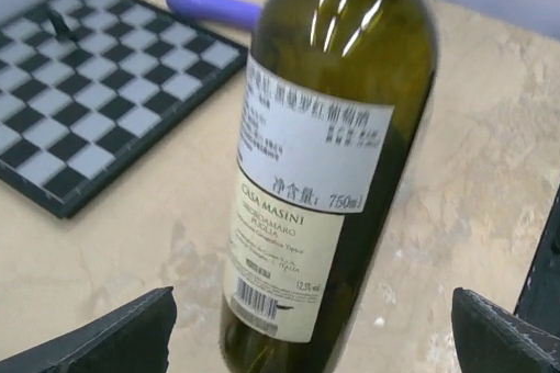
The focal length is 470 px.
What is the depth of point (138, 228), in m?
0.48
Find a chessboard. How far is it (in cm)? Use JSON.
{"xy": [54, 99], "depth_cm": 55.1}
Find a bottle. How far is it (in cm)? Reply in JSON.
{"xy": [342, 64], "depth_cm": 15.8}
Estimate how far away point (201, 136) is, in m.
0.55
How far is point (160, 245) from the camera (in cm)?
47.4
